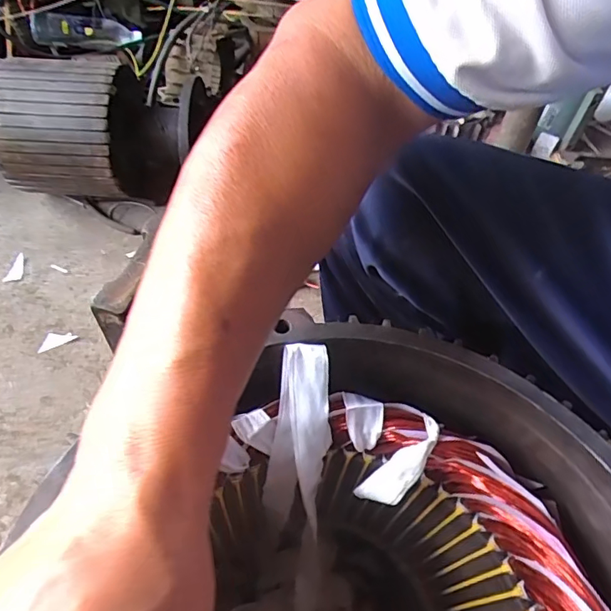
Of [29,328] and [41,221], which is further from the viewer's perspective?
[41,221]

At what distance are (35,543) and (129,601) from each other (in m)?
0.05

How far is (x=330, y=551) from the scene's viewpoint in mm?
623

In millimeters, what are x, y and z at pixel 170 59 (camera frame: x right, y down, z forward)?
(-290, -527, 1052)

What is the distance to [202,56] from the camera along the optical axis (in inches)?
39.40

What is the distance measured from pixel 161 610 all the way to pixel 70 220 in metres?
0.97

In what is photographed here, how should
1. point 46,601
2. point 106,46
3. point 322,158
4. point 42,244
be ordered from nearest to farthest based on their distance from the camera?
point 46,601 → point 322,158 → point 42,244 → point 106,46

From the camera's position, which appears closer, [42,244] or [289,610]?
[289,610]

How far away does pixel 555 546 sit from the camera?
0.962 ft

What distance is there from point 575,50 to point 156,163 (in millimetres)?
816

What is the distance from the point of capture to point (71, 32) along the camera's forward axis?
1136 mm

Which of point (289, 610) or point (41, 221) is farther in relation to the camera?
point (41, 221)

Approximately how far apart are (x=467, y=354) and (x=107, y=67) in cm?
82.8

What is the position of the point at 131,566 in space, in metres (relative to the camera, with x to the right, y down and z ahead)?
(-0.054, 0.081, 0.154)

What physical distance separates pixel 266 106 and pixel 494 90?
10.4cm

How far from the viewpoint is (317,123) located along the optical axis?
229 mm

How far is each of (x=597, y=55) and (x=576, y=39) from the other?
0.59 inches

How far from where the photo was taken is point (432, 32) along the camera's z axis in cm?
21.3

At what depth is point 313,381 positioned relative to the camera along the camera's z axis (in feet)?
1.04

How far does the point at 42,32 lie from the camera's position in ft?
3.73

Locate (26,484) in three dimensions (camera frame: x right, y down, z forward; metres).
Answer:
(-0.377, 0.243, 0.667)

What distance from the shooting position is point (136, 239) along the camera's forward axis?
94.1 cm

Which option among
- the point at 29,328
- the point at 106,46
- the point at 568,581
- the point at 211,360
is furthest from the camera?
the point at 106,46
